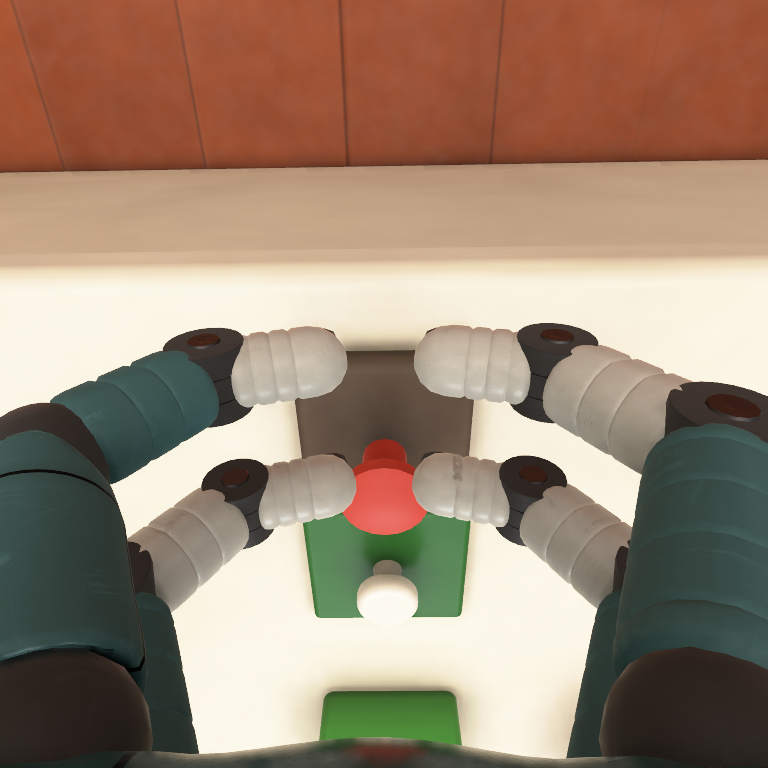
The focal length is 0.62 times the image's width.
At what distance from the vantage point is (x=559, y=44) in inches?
36.52

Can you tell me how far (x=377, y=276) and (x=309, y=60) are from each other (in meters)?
0.940

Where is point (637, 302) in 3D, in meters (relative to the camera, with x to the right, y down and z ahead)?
(0.112, -0.036, 0.216)

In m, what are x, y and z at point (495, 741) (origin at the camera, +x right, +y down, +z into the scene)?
(0.092, 0.296, 0.404)

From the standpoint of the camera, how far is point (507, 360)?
0.100m

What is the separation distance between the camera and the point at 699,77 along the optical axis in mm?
953

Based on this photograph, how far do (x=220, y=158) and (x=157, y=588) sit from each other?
1103mm

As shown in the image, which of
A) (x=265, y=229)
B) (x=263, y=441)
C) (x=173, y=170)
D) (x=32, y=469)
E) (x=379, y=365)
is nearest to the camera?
(x=32, y=469)

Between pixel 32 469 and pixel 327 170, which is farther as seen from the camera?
pixel 327 170

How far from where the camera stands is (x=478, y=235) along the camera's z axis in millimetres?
469

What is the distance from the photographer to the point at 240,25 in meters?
0.915

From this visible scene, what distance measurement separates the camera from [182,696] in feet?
0.264

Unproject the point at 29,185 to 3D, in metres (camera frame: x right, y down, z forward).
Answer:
(-0.614, -0.344, 0.846)

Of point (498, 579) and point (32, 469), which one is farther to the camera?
point (498, 579)

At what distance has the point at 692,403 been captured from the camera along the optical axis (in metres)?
0.077

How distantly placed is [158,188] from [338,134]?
1.306 feet

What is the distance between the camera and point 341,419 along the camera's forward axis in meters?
0.230

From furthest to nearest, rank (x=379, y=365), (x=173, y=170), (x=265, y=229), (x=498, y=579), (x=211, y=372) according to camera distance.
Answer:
(x=173, y=170)
(x=265, y=229)
(x=498, y=579)
(x=379, y=365)
(x=211, y=372)

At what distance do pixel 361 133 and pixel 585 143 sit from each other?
0.463 metres

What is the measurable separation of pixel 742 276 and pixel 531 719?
1.183ft

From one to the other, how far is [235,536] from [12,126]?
1275mm

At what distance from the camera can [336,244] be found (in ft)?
1.468

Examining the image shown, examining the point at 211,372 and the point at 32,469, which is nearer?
the point at 32,469
